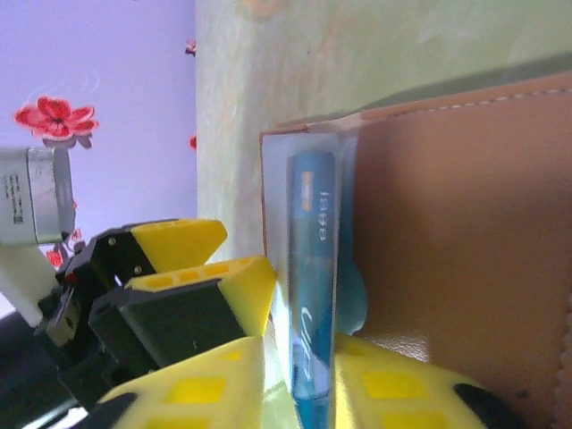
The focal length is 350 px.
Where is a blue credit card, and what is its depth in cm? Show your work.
Pixel: (313, 295)
Edge pixels: (289, 290), (335, 289)
Apparent size = sqrt((335 - 289)**2 + (290 - 289)**2) = 46 px
True size ~ 1.2 cm
Distance = focal length * true size / apparent size = 350 * 1.2 / 46 = 9.1 cm
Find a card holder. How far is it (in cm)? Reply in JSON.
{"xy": [447, 223], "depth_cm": 7.8}
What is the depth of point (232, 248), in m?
0.310
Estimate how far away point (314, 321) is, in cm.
8.6
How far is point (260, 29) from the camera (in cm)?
21.8
